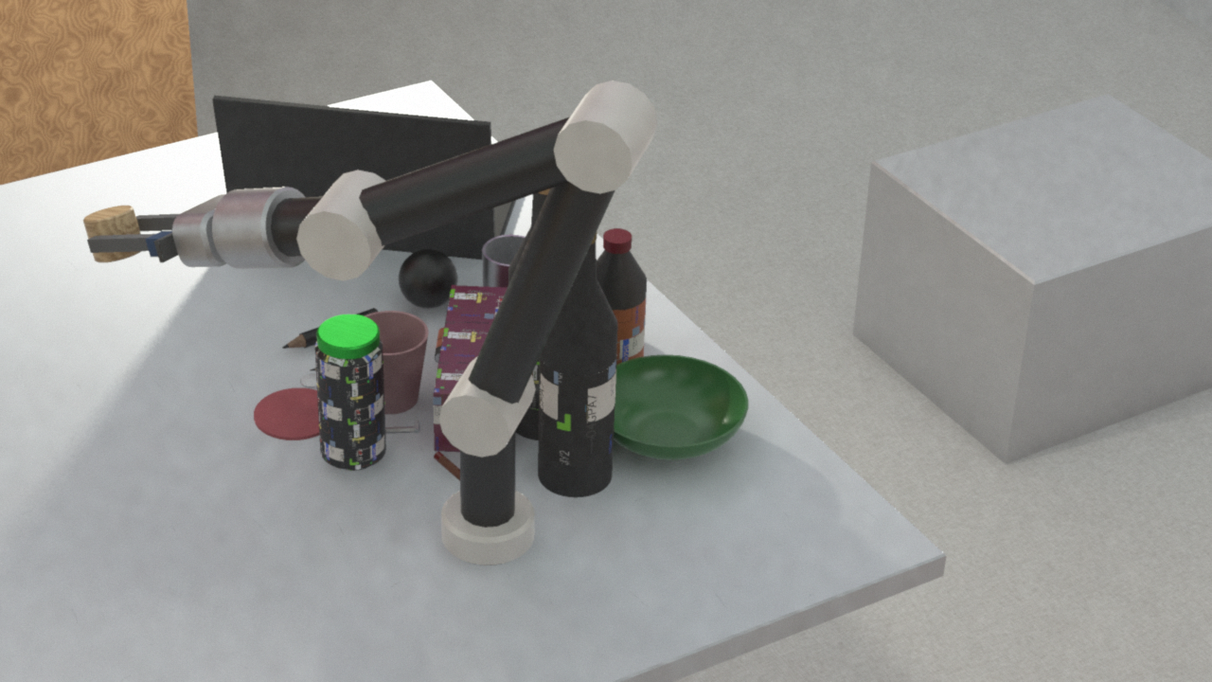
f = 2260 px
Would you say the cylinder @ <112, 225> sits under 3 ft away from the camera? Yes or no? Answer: no
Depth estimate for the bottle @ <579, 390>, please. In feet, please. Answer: 7.2 ft
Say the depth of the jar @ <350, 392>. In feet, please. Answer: 7.4 ft
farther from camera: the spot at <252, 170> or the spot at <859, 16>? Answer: the spot at <859, 16>
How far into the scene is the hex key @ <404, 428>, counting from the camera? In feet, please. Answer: 7.7 ft
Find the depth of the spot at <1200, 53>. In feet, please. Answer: 16.8 ft
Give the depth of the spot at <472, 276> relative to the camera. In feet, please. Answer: 8.6 ft
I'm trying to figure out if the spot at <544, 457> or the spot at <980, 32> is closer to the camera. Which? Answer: the spot at <544, 457>
